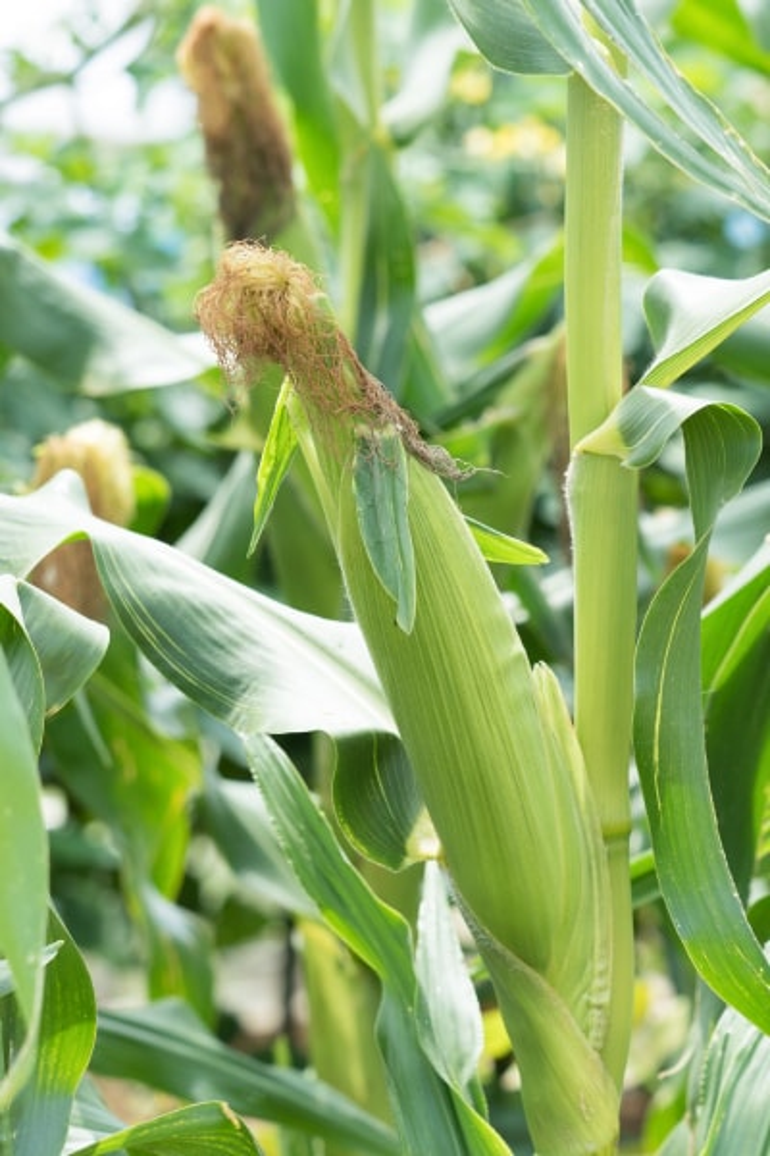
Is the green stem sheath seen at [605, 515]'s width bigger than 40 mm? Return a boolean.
False
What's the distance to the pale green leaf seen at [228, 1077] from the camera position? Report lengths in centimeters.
Approx. 120.0 cm.
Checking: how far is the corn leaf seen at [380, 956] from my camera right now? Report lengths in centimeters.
Approx. 99.8 cm.
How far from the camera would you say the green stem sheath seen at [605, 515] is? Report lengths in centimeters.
Approx. 93.4 cm.
